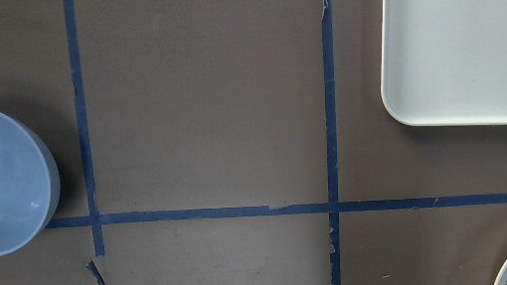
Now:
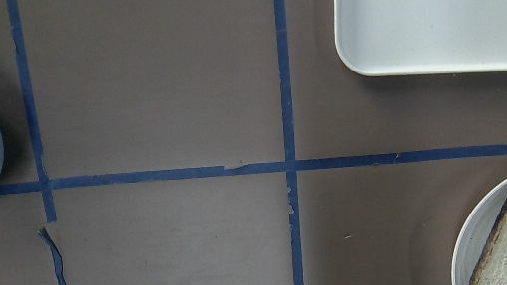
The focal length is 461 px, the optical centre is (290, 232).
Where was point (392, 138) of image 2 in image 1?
[431, 183]
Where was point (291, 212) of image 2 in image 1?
[332, 251]
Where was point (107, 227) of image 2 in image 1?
[154, 262]
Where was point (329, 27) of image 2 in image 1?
[375, 78]
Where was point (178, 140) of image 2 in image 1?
[226, 181]
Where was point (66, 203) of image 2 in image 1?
[114, 237]
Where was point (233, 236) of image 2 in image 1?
[275, 273]
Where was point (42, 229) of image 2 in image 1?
[90, 262]
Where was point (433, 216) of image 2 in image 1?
[470, 259]
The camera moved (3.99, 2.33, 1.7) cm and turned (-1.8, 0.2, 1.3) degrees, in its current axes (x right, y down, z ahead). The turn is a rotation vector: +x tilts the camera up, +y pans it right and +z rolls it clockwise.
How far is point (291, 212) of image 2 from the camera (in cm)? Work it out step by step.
In image 1: (332, 251)
Lens distortion: small
Corrected for the turn = (332, 251) rotated by (1.8, -0.2, -1.3) degrees = (331, 236)
Parallax in x = 331 - 291 = 40 px
Pixels from centre = 331 - 290 = 41 px
Depth = (focal length * move right - pixels from centre * move ahead) / parallax = (461 * 3.99 - 41 * 1.7) / 40 = (1839.39 - 69.7) / 40 = 1769.69 / 40 = 44.2 cm
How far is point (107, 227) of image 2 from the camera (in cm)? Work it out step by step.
In image 1: (154, 262)
Lens distortion: small
Corrected for the turn = (154, 262) rotated by (1.8, -0.2, -1.3) degrees = (153, 251)
Parallax in x = 153 - 107 = 46 px
Pixels from centre = 153 - 290 = -137 px
Depth = (focal length * move right - pixels from centre * move ahead) / parallax = (461 * 3.99 - (-137) * 1.7) / 46 = (1839.39 - (-232.9)) / 46 = 2072.29 / 46 = 45.0 cm
